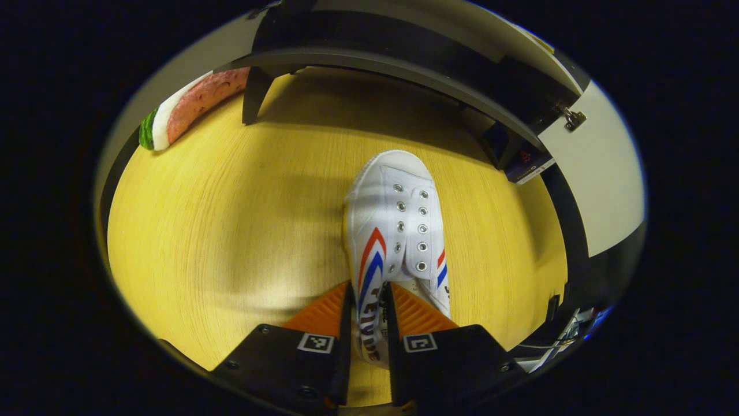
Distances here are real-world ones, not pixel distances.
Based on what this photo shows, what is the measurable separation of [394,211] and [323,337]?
4.12 inches

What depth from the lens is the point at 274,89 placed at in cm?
24.1

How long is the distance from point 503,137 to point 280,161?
447 mm

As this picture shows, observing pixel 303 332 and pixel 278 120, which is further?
pixel 278 120

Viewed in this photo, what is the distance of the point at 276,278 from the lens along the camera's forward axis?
140mm

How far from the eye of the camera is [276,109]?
0.724 feet

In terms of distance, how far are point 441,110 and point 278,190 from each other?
41.3cm

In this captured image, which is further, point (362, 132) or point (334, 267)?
point (362, 132)

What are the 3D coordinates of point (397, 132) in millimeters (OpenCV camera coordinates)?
(44, -140, 264)

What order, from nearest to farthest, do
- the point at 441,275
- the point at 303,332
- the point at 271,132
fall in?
the point at 303,332 < the point at 441,275 < the point at 271,132

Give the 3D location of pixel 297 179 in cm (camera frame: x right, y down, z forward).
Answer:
(-7.7, -3.7, 18.5)

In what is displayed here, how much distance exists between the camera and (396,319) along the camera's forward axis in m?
0.090

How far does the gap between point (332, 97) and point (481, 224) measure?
33.7 centimetres

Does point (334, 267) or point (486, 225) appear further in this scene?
point (486, 225)

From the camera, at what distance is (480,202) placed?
252 mm

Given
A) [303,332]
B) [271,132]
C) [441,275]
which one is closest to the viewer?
[303,332]

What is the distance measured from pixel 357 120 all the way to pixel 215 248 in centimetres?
26.7

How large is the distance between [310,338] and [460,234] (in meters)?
0.210

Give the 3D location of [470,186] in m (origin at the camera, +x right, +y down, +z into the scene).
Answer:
(0.162, -0.044, 0.261)

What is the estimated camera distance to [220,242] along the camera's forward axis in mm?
134

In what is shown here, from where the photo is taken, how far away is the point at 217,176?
0.158 m

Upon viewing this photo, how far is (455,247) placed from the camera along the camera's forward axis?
203mm

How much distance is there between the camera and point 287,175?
18.4cm
